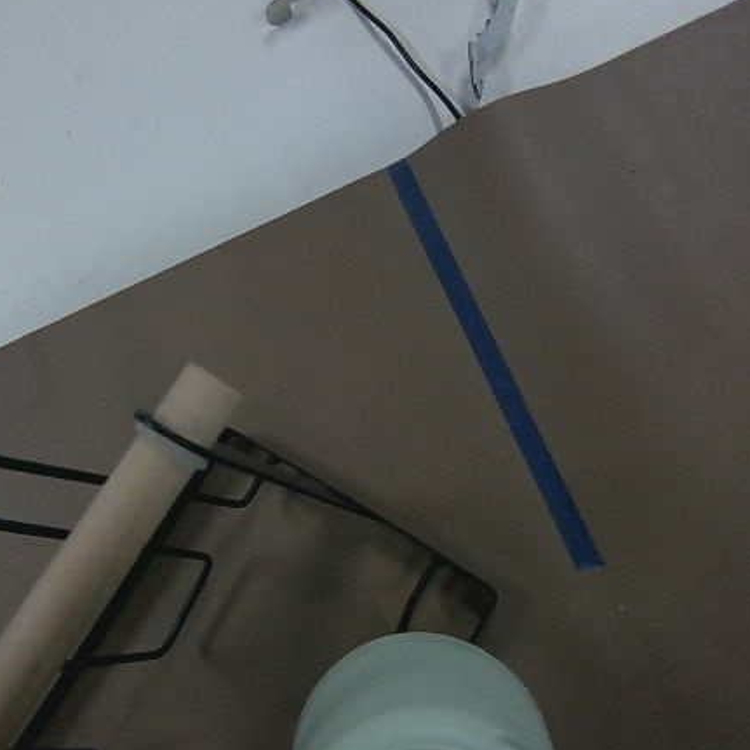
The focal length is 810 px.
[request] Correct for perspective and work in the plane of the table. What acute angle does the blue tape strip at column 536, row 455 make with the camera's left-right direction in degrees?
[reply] 67
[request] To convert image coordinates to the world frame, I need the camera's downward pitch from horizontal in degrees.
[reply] 72
